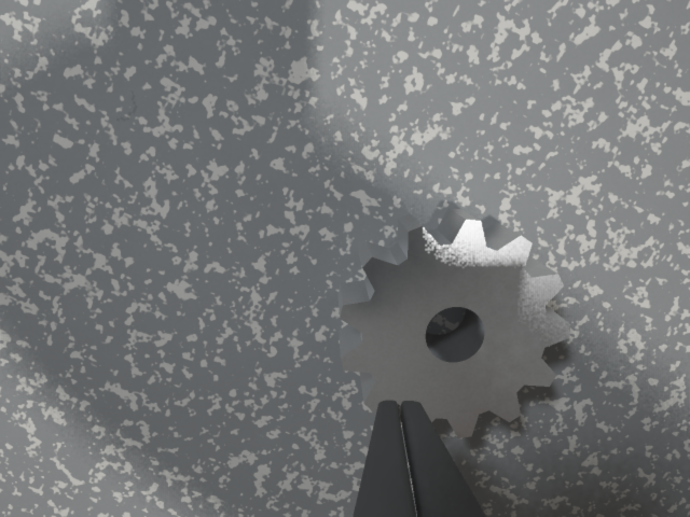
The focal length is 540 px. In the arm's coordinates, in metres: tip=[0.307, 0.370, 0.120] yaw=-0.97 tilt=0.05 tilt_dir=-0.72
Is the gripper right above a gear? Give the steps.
Gear: at (461, 354)
Spot straight below the gripper: (382, 346)
Offset right in the image ≈ 0.019 m
Offset up in the image ≈ -0.004 m
Image right, in the arm's axes = (cos(yaw), sin(yaw)) = (cos(-0.97), sin(-0.97)) = (0.565, -0.825)
Image up, in the arm's axes = (-sin(yaw), cos(yaw)) = (0.825, 0.565)
Move = offset right · image right + offset up · image up = 0.019 · (0.565, -0.825) + (-0.004) · (0.825, 0.565) = (0.007, -0.018) m
New position = tip + move = (0.307, 0.370) + (0.007, -0.018) = (0.314, 0.352) m
Distance to move = √(0.007² + (-0.018)²) = 0.019 m
Lined up (within 0.02 m)? 0.019 < 0.02, so yes
